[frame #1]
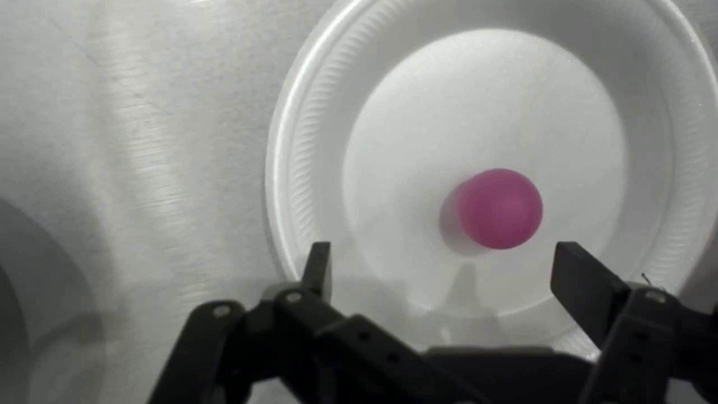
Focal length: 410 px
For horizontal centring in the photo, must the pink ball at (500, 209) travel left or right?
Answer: left
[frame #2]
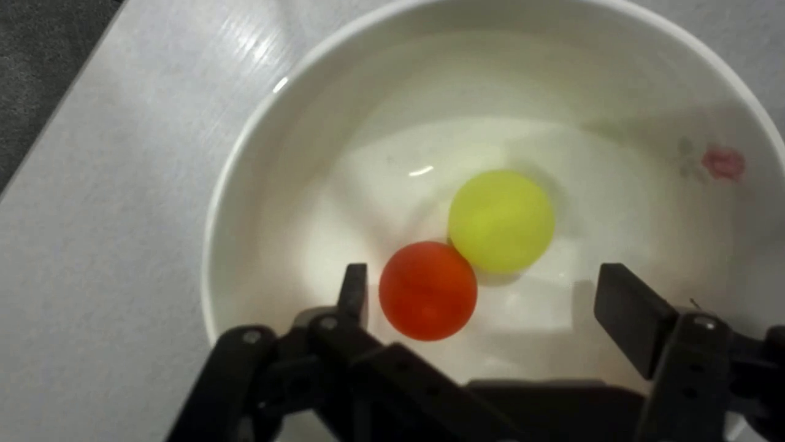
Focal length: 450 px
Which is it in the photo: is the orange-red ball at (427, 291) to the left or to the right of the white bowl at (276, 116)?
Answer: right
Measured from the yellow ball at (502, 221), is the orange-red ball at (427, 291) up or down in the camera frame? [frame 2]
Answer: down
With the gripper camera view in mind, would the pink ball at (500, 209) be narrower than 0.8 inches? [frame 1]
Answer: no
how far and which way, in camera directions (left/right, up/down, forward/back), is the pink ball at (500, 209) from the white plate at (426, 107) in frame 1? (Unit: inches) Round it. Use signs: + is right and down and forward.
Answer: 1, 2, -1
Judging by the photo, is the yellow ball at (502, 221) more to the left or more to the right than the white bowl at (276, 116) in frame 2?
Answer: right
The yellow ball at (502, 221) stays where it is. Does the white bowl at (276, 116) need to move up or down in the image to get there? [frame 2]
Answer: down
